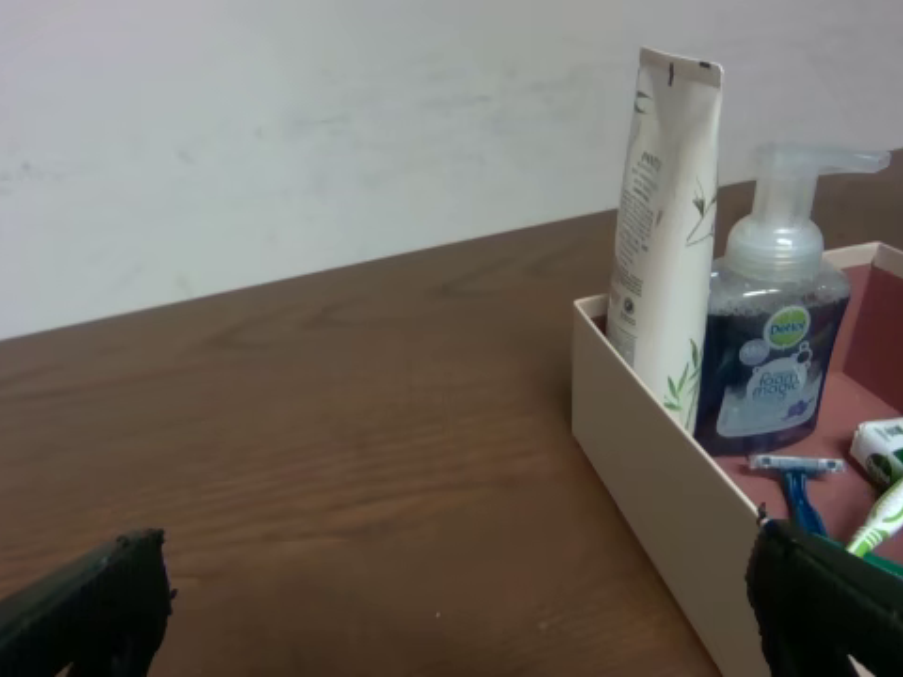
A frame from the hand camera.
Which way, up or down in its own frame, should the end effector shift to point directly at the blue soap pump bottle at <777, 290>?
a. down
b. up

a

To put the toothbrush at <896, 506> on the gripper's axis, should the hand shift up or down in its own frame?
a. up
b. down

b

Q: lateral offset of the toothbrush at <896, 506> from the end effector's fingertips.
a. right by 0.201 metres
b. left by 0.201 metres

a

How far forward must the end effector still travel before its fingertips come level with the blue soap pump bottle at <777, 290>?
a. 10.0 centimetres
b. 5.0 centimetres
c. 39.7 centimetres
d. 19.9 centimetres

d

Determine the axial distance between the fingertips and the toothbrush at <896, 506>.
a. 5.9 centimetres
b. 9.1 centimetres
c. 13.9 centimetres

c

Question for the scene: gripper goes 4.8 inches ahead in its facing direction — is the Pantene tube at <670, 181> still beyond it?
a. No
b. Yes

b

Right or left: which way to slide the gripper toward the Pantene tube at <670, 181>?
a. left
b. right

b

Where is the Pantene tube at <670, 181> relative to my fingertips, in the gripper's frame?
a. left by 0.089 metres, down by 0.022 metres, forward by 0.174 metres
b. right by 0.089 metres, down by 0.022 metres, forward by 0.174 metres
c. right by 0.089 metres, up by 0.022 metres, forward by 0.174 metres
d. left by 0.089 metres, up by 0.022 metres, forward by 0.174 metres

c

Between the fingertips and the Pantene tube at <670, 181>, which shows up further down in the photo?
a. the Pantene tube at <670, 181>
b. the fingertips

b

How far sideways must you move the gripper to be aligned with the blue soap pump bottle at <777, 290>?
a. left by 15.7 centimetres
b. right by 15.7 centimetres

b

